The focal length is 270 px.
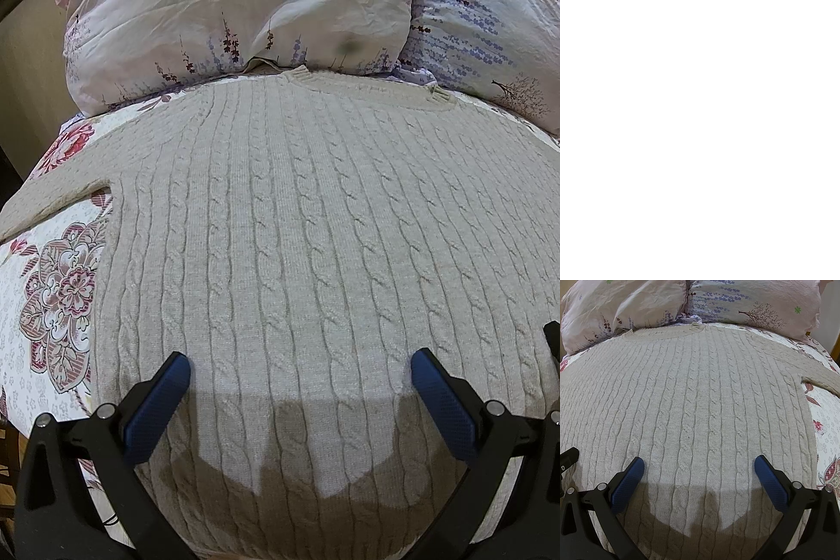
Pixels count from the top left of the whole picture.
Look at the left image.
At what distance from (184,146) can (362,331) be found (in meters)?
0.204

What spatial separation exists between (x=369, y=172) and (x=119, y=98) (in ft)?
1.269

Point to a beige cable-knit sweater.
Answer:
(303,224)

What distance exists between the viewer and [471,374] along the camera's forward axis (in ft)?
0.309

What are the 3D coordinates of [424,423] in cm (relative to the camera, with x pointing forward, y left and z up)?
(8.8, -6.0, -6.1)

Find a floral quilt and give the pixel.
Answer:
(44, 283)

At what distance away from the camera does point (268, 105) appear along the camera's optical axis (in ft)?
0.732

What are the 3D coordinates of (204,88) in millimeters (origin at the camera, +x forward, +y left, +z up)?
(268, 102, 246)

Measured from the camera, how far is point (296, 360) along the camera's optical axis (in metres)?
0.107

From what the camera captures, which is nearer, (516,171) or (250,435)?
(250,435)

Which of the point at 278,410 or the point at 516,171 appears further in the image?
the point at 516,171

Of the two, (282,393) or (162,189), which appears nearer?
(282,393)

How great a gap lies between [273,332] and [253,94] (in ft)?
0.858

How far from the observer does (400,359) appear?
0.103 m

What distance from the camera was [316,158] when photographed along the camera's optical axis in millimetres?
171

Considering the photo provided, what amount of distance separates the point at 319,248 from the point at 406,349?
0.213 feet

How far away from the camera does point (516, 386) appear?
0.085 metres

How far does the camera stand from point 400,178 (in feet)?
0.517

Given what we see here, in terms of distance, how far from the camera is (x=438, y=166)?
0.546 ft
